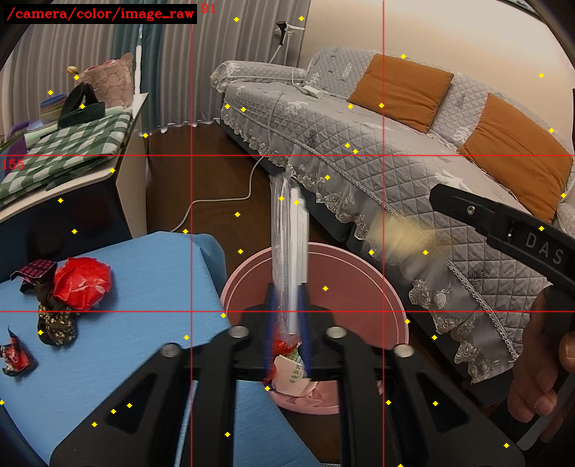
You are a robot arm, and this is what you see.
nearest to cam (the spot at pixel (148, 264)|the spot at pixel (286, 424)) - The spot at pixel (286, 424)
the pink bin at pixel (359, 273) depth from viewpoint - 34.2 centimetres
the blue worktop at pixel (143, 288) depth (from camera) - 20.1 centimetres
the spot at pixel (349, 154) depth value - 55.0 centimetres
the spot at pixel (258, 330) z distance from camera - 8.4 centimetres
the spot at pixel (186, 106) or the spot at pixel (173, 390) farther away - The spot at pixel (186, 106)
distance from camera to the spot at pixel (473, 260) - 32.2 centimetres
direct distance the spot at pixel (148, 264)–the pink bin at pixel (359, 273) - 30.7 centimetres
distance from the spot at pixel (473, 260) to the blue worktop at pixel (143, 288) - 54.3 centimetres
